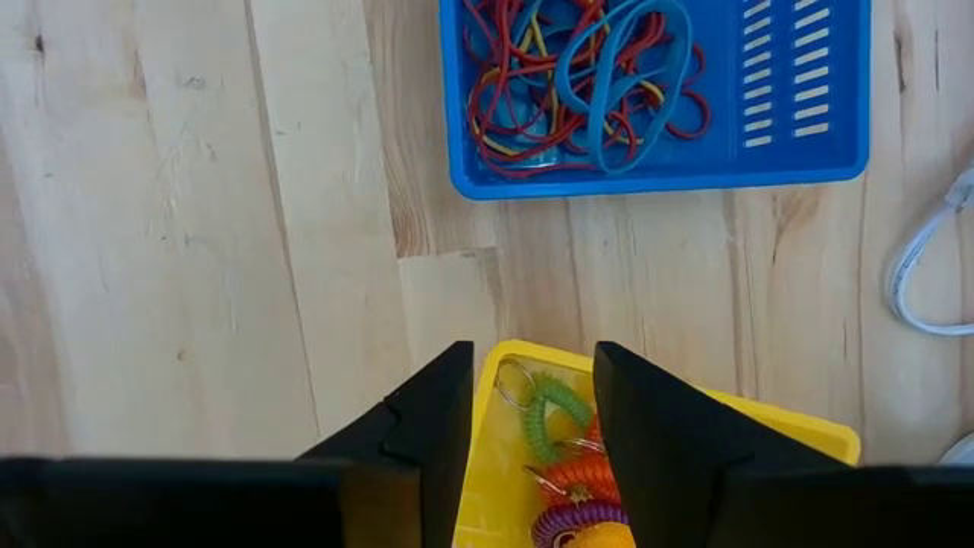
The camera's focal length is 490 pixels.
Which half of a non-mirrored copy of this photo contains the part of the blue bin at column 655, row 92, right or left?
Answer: right
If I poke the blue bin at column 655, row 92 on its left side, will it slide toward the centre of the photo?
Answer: no
